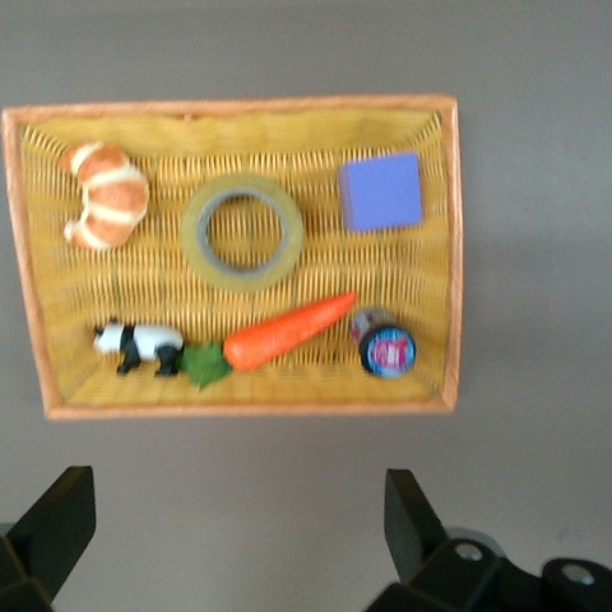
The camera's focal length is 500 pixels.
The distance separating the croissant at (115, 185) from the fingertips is 14 inches.
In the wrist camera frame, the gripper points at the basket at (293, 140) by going up.
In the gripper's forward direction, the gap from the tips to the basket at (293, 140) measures 13 inches.
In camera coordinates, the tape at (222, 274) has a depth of 18 inches.
